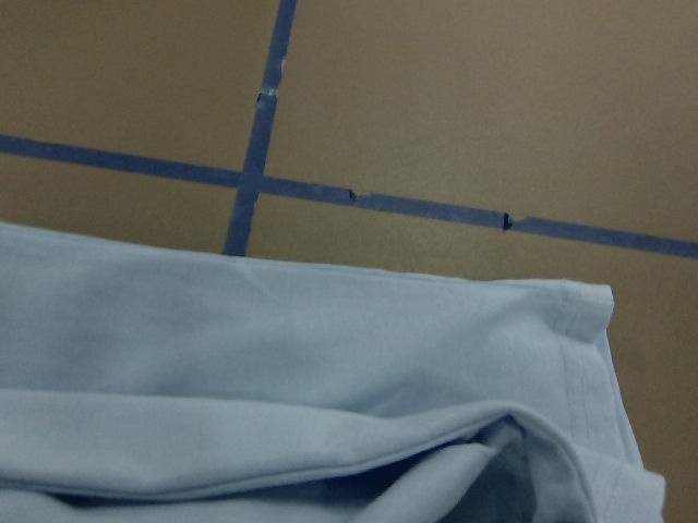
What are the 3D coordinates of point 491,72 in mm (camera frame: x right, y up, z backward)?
(86, 115, -309)

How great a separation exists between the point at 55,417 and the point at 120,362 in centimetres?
2.7

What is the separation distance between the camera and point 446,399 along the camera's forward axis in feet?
0.636

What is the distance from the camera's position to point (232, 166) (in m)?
0.241

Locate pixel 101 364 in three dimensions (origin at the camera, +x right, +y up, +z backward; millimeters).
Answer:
(-90, -38, -182)

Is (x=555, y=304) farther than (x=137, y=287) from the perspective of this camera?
Yes

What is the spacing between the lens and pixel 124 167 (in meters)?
0.230

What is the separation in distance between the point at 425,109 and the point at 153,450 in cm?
21.7

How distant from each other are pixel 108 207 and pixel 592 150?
25.6cm

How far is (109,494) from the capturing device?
158 mm

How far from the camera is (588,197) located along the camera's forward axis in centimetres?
26.7

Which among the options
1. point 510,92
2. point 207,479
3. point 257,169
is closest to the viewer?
point 207,479

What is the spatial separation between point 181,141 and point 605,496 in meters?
0.232

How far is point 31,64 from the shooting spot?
0.828 ft

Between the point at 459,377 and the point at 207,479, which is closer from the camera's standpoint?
the point at 207,479

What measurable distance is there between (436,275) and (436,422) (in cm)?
7.0

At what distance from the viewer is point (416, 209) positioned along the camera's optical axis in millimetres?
244

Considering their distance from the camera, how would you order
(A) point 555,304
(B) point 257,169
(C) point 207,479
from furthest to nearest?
(B) point 257,169 → (A) point 555,304 → (C) point 207,479

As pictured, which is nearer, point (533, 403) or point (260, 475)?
point (260, 475)

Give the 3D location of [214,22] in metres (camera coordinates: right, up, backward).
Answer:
(-0.079, 0.137, -0.291)

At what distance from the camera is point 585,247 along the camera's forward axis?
0.817 ft

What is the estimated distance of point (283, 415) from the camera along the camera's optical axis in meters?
0.176

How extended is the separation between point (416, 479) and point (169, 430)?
3.31 inches
